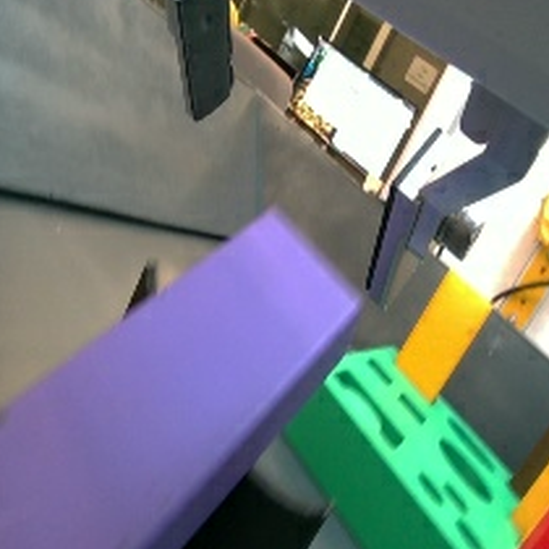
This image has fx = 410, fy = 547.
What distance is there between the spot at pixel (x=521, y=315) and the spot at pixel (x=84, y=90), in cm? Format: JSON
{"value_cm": 57.3}

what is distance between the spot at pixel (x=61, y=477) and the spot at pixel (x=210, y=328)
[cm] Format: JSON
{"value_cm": 6.2}

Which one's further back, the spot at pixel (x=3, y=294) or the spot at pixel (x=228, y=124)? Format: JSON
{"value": "spot at pixel (x=228, y=124)"}

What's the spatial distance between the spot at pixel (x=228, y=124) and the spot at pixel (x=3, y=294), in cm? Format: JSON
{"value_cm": 40.8}

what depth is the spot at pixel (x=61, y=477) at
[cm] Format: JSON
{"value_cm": 12.5}

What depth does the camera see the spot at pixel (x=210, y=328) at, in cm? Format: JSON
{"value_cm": 16.2}

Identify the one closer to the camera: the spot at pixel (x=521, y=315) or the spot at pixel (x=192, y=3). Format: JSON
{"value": "spot at pixel (x=192, y=3)"}

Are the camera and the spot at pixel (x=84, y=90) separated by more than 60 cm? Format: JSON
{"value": false}

